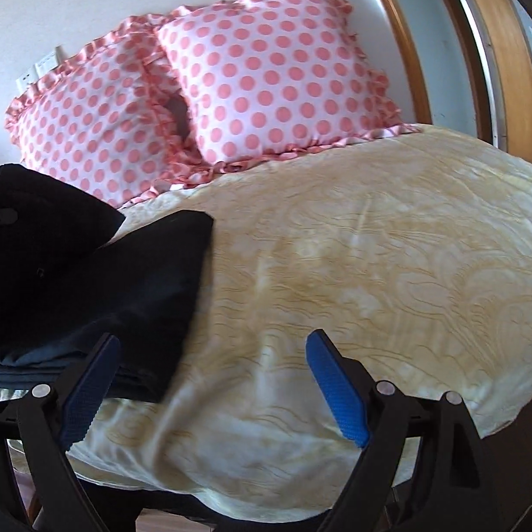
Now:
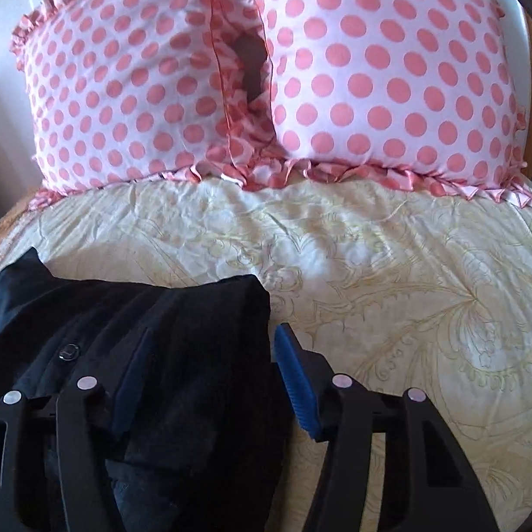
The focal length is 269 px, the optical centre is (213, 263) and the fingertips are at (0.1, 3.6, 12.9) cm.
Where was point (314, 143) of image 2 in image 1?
[224, 151]
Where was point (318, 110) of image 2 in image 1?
[221, 129]
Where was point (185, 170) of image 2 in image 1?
[146, 192]
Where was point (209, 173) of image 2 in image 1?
[162, 190]
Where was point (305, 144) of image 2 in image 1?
[219, 154]
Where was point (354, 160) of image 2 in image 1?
[253, 153]
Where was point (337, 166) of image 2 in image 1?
[244, 161]
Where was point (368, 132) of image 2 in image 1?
[255, 131]
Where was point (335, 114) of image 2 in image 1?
[232, 128]
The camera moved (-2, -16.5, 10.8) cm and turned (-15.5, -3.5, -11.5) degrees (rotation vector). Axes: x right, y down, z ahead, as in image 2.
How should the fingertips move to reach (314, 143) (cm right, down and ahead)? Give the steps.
In image 1: (224, 151)
Lens distortion: significant, but it mostly cancels in the depth
Without the rotation = (224, 151) rotated by (15.5, 3.5, 11.5) degrees = (278, 59)
Parallax in y = 59 - 143 = -84 px
Pixels from centre = 59 - 263 = -204 px
Depth = (focal length * move down - pixels from centre * move ahead) / parallax = (269 * (-16.5) - (-204) * 10.8) / (-84) = (-4438.5 - (-2203.2)) / (-84) = -2235.3 / (-84) = 26.6 cm
Right of the camera ~ 11.4 cm
Down from the camera ~ -13.4 cm
From the fingertips = (right, down, depth) - fingertips = (11.4, -13.4, 26.6) - (0.1, 3.6, 12.9) = (11.3, -17.0, 13.7) cm
Between the fingers? no
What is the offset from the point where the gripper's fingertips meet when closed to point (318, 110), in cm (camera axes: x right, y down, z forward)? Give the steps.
In image 1: (221, 129)
Lens distortion: too large to triangulate
Depth ~ 25.1 cm
Right of the camera ~ 11.8 cm
Down from the camera ~ -17.3 cm
From the fingertips = (right, down, depth) - fingertips = (11.8, -17.3, 25.1) - (0.1, 3.6, 12.9) = (11.7, -20.9, 12.2) cm
Between the fingers? no
